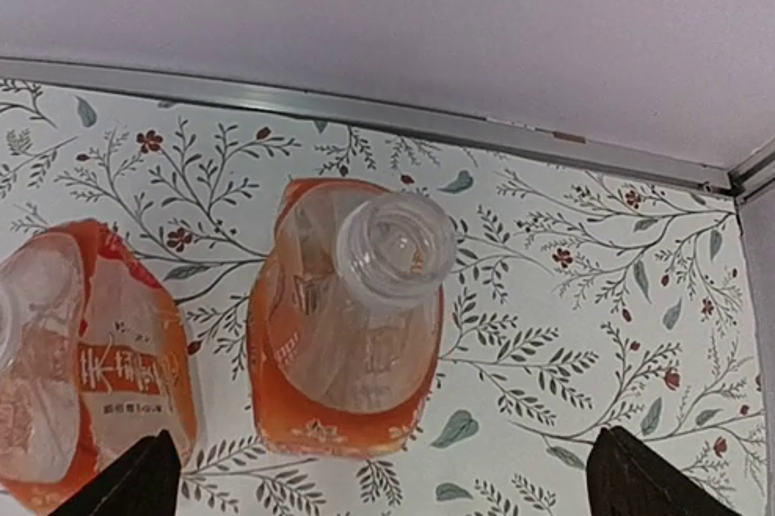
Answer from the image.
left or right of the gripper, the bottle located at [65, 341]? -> Left.
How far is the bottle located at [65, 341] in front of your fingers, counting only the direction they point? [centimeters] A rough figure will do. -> About 5 centimetres.
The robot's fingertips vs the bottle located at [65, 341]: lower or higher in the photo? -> Lower.
